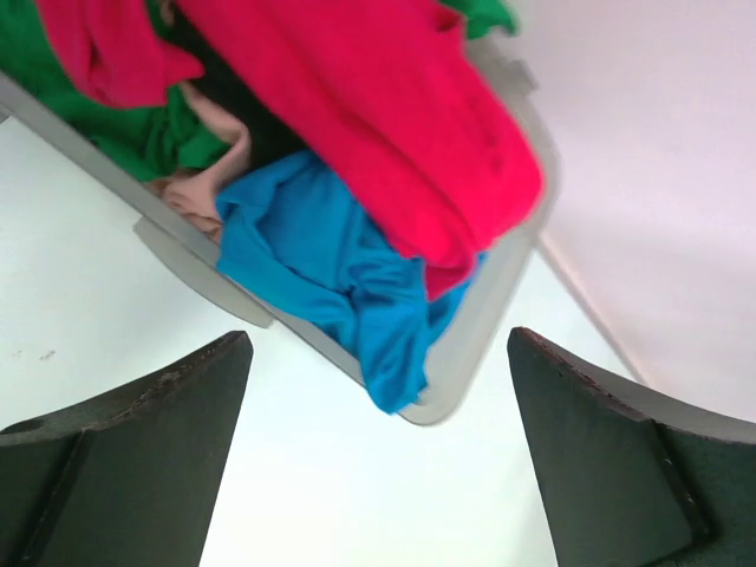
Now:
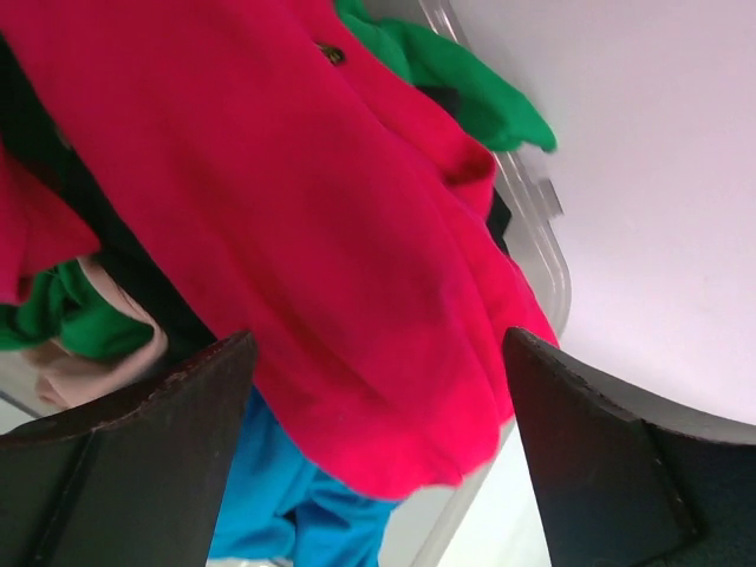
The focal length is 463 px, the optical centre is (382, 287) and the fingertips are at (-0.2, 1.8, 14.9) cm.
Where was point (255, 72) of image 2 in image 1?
out of view
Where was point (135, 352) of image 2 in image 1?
[229, 150]
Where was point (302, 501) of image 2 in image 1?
[355, 282]
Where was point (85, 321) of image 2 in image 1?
[194, 143]
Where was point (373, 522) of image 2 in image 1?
[414, 301]
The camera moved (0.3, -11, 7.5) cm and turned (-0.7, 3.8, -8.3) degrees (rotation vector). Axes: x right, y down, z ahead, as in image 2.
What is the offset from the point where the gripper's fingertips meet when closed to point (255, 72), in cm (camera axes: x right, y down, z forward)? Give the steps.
Same point in image 1: out of view, so can't triangulate
Estimated depth ≈ 14.0 cm
Right of the camera = (x - centre x) × depth / focal length = (255 - 382) × 14.0 / 463 = -3.8 cm
Down from the camera = (y - centre y) × depth / focal length = (72 - 287) × 14.0 / 463 = -6.5 cm
From the fingertips = (right, down, depth) - fingertips = (-3.8, -6.5, 14.0) - (-0.2, 1.8, 14.9) = (-3.6, -8.3, -0.9) cm
Between the fingers? no
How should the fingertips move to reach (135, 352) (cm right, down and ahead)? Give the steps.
Same point in image 1: (229, 150)
Lens distortion: small
With the camera's turn undone = (229, 150) rotated by (0.7, -3.8, 8.3) degrees = (216, 117)
Parallax in y = 117 - 352 = -235 px
Pixels from centre = 117 - 287 = -170 px
Depth = (focal length × move down - pixels from centre × move ahead) / parallax = (463 × (-11) - (-170) × 7.5) / (-235) = (-5093 - (-1275)) / (-235) = -3818 / (-235) = 16.2 cm
Right of the camera = (x - centre x) × depth / focal length = (135 - 382) × 16.2 / 463 = -8.6 cm
Down from the camera = (y - centre y) × depth / focal length = (352 - 287) × 16.2 / 463 = 2.3 cm
From the fingertips = (right, down, depth) - fingertips = (-8.6, 2.3, 16.2) - (-0.2, 1.8, 14.9) = (-8.4, 0.5, 1.3) cm
Between the fingers? no
